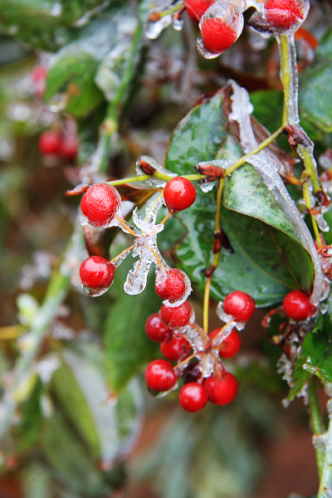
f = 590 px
Looking at the cluster of red berries at (x=188, y=360), how wide is it? No need to be exact. Use a full sentence.
=> The cluster of red berries at (x=188, y=360) is approximately 0.02 m in width.
